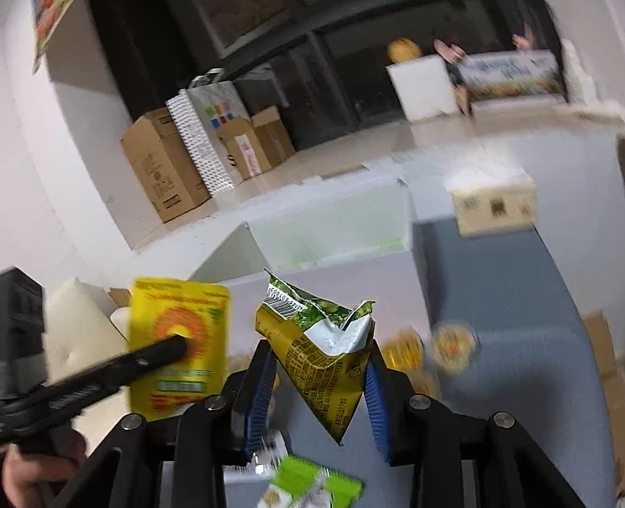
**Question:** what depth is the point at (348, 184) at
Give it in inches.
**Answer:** 20.3 in.

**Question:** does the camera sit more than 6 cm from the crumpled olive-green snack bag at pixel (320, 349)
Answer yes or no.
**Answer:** Yes.

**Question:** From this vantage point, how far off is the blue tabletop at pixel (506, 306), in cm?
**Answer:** 25.9 cm.

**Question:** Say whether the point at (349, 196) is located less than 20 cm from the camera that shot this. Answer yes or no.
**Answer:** No.

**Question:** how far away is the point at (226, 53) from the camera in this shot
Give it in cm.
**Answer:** 98.6 cm.

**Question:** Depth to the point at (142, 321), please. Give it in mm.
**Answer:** 188 mm.

